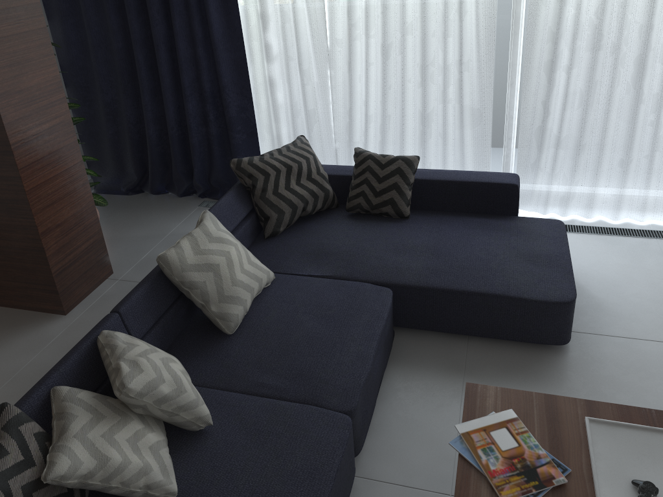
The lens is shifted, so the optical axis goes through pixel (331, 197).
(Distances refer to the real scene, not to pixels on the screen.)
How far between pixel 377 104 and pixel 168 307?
2.19 meters

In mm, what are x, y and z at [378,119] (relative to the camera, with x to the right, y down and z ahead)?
(335, -558, 4085)

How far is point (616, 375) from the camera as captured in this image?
2572 mm

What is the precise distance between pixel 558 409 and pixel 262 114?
3.00m

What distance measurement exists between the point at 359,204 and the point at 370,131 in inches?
35.0

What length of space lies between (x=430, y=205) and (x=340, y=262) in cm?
82

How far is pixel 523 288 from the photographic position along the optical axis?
8.90ft

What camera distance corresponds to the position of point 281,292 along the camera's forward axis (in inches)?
109

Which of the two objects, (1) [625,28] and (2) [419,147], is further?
(2) [419,147]

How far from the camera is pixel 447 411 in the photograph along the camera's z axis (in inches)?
96.5

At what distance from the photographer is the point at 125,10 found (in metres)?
4.21

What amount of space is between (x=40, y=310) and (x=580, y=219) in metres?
3.48

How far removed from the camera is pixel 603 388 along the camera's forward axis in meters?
2.51

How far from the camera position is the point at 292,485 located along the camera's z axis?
1817mm

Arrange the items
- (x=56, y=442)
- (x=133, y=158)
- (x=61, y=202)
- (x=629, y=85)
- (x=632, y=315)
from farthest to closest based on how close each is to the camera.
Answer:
(x=133, y=158) → (x=629, y=85) → (x=61, y=202) → (x=632, y=315) → (x=56, y=442)

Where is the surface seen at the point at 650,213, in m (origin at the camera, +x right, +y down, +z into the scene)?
(2.11, 0.11, 3.78)

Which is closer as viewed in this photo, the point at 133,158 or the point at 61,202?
the point at 61,202

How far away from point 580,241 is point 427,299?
4.61ft

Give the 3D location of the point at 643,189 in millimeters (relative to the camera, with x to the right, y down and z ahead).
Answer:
(2017, -53, 3701)

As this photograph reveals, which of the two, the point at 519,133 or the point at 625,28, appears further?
the point at 519,133

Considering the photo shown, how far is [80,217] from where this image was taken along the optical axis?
336 cm

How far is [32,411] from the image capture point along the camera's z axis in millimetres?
1824

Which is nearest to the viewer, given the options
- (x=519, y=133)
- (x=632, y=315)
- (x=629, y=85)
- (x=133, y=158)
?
(x=632, y=315)
